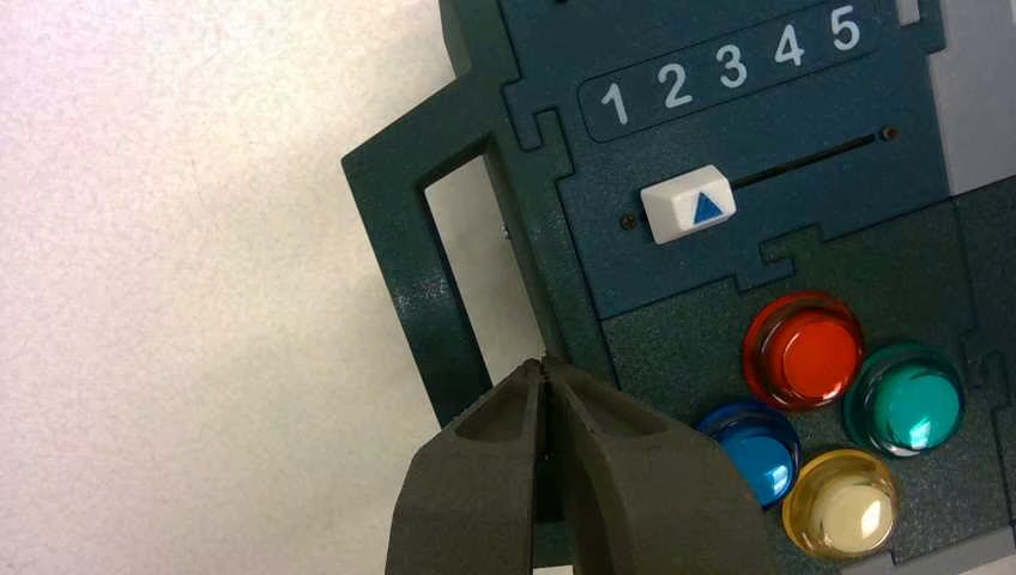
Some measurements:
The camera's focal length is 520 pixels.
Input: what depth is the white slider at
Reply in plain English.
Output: The depth of the white slider is 119 millimetres.
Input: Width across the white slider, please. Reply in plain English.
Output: From the image, the width of the white slider is estimated at 14 millimetres.
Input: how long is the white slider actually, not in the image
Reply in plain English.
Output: In real life, the white slider is about 20 millimetres long.
